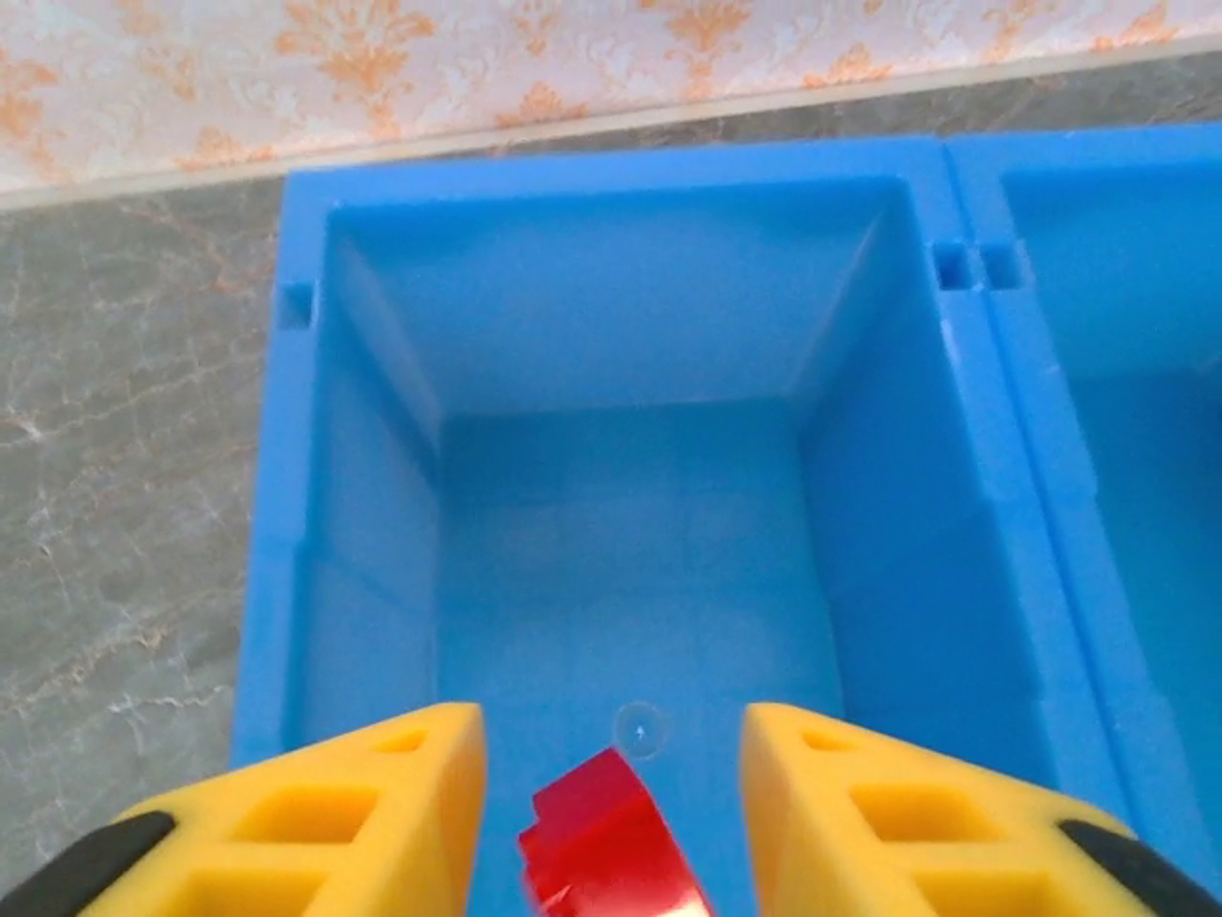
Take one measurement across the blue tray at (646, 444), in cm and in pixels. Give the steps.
Actual size ≈ 15.2 cm
Edge pixels: (253, 557), (1055, 512)
Size in the image = √((1055 - 253)² + (557 - 512)²) = 803 px
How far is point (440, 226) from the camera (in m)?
0.17
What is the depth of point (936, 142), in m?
0.17
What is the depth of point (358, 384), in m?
0.18
